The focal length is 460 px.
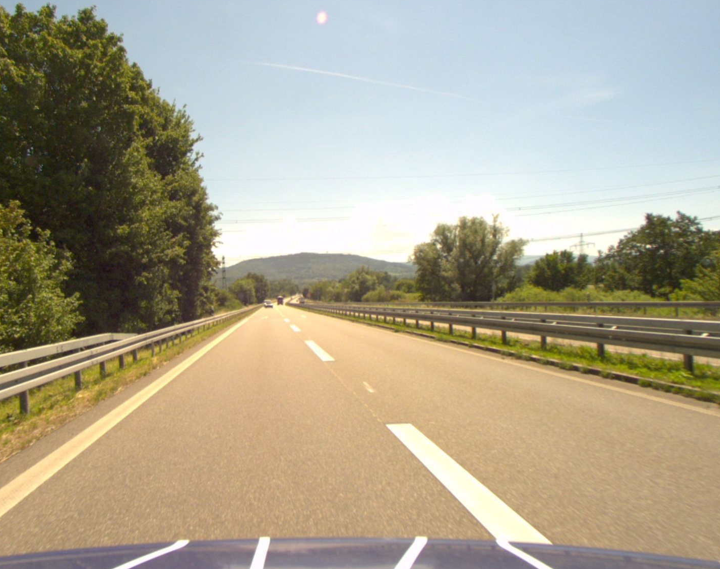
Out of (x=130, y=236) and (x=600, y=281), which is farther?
(x=600, y=281)

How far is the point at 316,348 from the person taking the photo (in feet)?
52.0

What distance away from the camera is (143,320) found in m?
18.2

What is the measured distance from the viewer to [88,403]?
23.6 feet

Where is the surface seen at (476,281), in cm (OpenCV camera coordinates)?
(1750, -27, 7964)

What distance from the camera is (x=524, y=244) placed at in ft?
252

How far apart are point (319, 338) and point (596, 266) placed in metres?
60.9

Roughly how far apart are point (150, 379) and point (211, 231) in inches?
731

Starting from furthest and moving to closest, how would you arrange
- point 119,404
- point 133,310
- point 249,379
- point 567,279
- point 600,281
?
point 567,279, point 600,281, point 133,310, point 249,379, point 119,404

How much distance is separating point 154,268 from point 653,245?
60.8 metres

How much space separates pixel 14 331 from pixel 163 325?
1058 centimetres

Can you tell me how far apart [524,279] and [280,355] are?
6965cm

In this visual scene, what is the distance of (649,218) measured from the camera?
6459 cm

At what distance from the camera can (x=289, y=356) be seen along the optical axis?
13.4m

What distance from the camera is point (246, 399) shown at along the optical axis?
24.5 ft

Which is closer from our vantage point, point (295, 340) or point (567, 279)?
point (295, 340)

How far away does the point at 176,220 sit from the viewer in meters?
21.9

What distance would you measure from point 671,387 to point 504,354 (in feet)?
15.0

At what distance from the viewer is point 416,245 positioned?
8000cm

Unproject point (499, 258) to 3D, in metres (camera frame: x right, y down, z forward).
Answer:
(20.67, -3.92, 79.24)

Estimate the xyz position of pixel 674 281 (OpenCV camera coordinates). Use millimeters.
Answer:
(35294, -169, 63023)

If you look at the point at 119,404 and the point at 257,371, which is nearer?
the point at 119,404

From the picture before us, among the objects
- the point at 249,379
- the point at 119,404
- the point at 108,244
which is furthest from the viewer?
the point at 108,244
